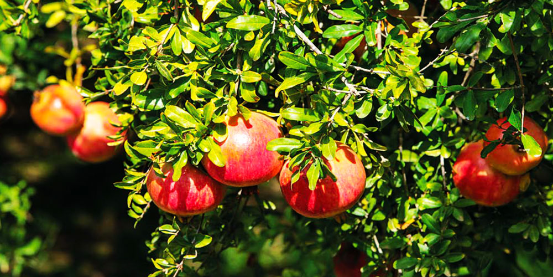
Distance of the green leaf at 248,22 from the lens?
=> 0.896m
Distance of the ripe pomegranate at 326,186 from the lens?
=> 0.952m
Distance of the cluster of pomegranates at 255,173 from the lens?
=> 0.948m
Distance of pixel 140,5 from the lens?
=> 0.973m
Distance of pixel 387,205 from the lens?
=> 1.078m
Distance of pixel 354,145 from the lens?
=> 0.978m
